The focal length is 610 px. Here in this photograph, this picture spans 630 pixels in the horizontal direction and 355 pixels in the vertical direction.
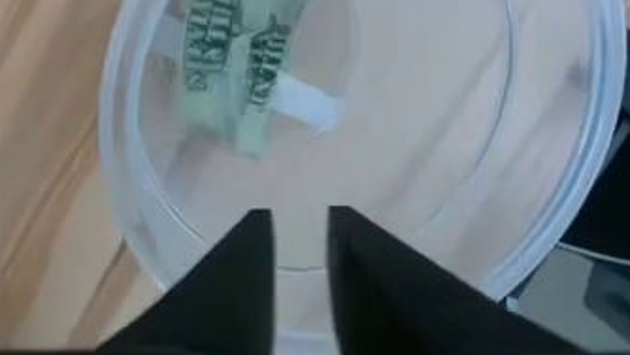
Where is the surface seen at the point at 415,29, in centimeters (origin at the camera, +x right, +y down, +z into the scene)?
(3.2, -4.8, 20.0)

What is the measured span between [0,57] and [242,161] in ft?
0.259

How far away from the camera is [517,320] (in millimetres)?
70

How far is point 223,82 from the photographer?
17.8 cm

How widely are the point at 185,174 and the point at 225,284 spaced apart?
0.402 ft

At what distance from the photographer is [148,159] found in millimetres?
184

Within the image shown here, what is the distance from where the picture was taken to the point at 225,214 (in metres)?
0.203

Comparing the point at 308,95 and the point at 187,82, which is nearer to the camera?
the point at 187,82

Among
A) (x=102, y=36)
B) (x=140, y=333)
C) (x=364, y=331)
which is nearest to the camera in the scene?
(x=140, y=333)

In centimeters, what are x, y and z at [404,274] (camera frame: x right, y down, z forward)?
(1.1, 1.2, 8.0)

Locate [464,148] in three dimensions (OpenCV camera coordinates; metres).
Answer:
(0.053, -0.011, 0.226)

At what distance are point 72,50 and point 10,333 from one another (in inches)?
3.75

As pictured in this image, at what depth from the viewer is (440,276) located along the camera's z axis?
0.080 metres

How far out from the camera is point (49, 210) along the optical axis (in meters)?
0.181

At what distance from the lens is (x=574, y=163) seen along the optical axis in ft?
0.778

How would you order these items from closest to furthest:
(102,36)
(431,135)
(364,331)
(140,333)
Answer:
(140,333) → (364,331) → (102,36) → (431,135)

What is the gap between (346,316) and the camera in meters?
0.093

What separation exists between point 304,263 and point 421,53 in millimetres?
83

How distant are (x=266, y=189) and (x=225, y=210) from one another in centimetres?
1.5

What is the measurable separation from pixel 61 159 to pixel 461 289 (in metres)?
0.138

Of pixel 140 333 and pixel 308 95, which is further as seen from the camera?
pixel 308 95

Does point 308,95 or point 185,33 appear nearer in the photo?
point 185,33

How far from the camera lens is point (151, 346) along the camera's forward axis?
0.192 ft
